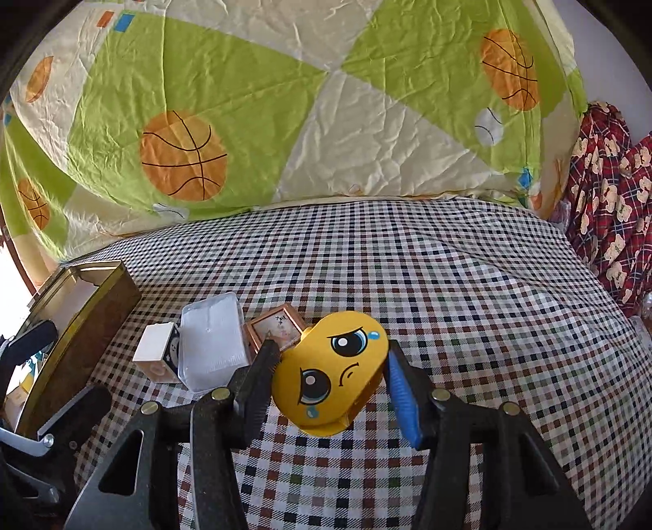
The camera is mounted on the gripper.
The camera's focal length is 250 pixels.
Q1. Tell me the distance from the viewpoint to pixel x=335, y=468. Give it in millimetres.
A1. 111 mm or so.

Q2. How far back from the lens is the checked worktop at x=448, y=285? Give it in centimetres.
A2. The camera is 22.0 cm from the checked worktop at x=448, y=285.

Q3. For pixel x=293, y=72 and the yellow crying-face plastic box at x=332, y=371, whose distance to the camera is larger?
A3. Pixel x=293, y=72 is deeper.

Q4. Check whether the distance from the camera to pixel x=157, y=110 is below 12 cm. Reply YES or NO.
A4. NO.

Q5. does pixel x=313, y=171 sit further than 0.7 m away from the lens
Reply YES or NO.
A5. NO.

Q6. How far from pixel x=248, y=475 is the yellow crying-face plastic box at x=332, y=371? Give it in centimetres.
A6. 8.7 cm or so.

